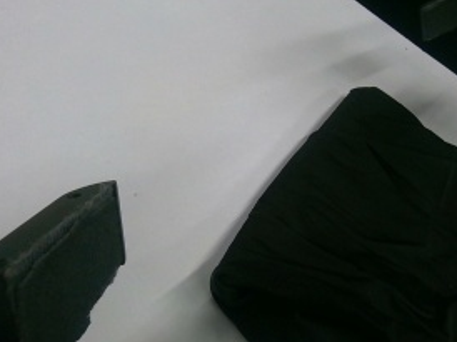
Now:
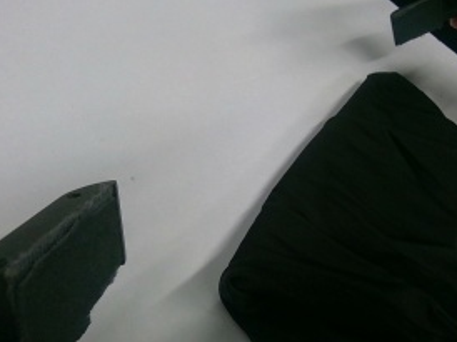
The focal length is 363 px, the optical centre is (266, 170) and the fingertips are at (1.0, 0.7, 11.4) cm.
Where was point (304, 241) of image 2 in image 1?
[285, 244]
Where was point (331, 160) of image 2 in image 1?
[311, 172]
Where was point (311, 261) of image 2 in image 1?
[290, 260]
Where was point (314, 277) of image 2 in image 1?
[292, 274]
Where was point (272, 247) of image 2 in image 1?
[256, 249]
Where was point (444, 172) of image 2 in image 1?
[420, 178]
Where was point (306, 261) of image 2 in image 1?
[285, 260]
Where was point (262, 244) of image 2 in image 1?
[247, 247]
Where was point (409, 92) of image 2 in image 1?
[387, 105]
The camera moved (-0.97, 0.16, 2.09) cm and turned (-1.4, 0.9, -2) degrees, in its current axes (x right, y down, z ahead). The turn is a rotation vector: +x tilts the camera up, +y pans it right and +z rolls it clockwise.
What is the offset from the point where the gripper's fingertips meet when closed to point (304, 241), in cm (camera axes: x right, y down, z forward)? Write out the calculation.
Match in image 1: (285, 244)
Lens distortion: small
With the camera's turn undone = (285, 244) rotated by (1.4, -0.9, 2) degrees = (277, 235)
Disparity in x = 277 - 304 = -27 px
Pixels from centre = 277 - 266 = 11 px
Depth = (focal length · move right - pixels from centre · move ahead) / disparity = (363 · (-0.97) - 11 · 2.09) / (-27) = (-352.11 - 22.99) / (-27) = -375.1 / (-27) = 13.9 cm
Right of the camera = (x - centre x) · depth / focal length = (304 - 266) · 13.9 / 363 = 1.5 cm
Down from the camera = (y - centre y) · depth / focal length = (241 - 170) · 13.9 / 363 = 2.7 cm
From the fingertips = (right, down, depth) - fingertips = (1.5, 2.7, 13.9) - (1.0, 0.7, 11.4) = (0.5, 2.0, 2.5) cm
Would the fingertips close on that exact spot? no
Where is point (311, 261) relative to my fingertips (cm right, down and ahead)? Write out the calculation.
Match in image 1: (290, 260)
Lens distortion: small
With the camera's turn undone = (290, 260) rotated by (1.4, -0.9, 2) degrees = (281, 251)
Disparity in x = 281 - 311 = -30 px
Pixels from centre = 281 - 266 = 15 px
Depth = (focal length · move right - pixels from centre · move ahead) / disparity = (363 · (-0.97) - 15 · 2.09) / (-30) = (-352.11 - 31.35) / (-30) = -383.46 / (-30) = 12.8 cm
Right of the camera = (x - centre x) · depth / focal length = (311 - 266) · 12.8 / 363 = 1.6 cm
Down from the camera = (y - centre y) · depth / focal length = (261 - 170) · 12.8 / 363 = 3.2 cm
From the fingertips = (right, down, depth) - fingertips = (1.6, 3.2, 12.8) - (1.0, 0.7, 11.4) = (0.6, 2.5, 1.4) cm
Would the fingertips close on that exact spot? no
